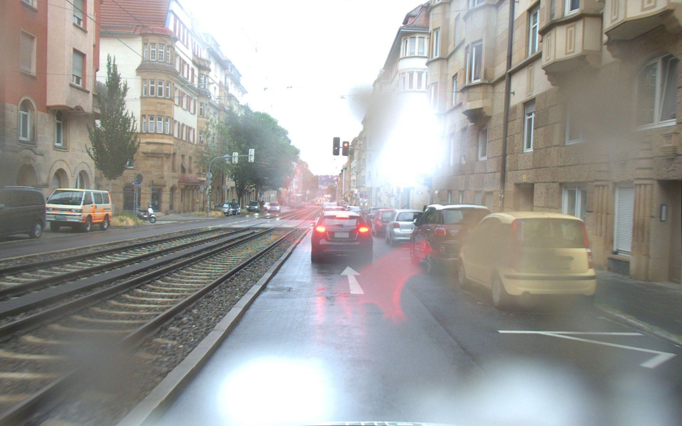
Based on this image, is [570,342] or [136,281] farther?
[136,281]

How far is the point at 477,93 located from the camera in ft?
83.9

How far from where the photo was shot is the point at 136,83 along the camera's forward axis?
54878 millimetres

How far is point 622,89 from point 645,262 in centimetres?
414

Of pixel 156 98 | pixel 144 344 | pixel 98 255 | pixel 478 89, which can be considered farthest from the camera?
pixel 156 98

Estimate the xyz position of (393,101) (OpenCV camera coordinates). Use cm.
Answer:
(546, -1186, 6624)

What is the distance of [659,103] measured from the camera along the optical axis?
12.7m

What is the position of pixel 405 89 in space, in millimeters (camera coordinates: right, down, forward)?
(5750, -11084, 55646)

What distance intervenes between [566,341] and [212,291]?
5.99 meters

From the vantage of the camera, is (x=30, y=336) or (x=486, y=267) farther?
(x=486, y=267)

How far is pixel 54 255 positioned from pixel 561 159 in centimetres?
1481

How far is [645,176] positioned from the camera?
41.3ft

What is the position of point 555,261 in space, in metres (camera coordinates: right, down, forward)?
(3.23, 0.76, 8.86)

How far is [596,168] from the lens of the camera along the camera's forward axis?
15.2 meters

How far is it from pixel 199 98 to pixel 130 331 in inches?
2529

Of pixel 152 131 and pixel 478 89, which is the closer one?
pixel 478 89

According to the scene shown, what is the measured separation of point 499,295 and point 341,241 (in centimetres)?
700

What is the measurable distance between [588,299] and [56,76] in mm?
31459

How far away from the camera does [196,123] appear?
222 ft

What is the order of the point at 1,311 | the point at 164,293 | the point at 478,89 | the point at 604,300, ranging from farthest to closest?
the point at 478,89
the point at 164,293
the point at 604,300
the point at 1,311

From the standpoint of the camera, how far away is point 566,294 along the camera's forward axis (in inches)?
361

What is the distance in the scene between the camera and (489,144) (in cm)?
2555

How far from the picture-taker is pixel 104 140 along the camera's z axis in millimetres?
32391
